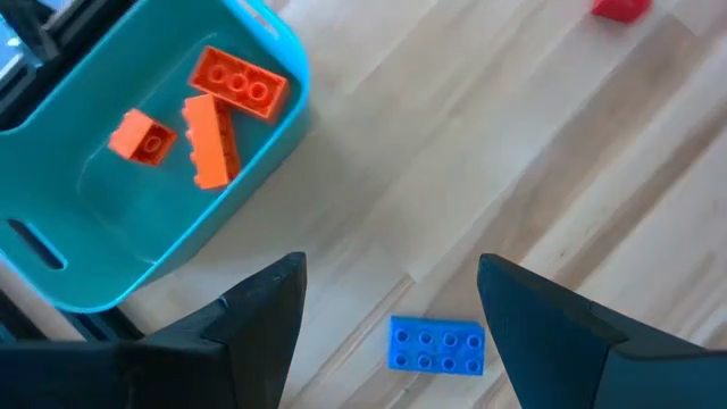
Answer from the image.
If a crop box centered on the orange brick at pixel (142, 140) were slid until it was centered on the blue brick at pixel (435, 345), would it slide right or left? Right.
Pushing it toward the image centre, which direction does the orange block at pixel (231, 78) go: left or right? Right.
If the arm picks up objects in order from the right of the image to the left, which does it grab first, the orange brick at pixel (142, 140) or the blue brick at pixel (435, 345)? The blue brick.
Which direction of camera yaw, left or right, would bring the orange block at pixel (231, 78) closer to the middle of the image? Left.
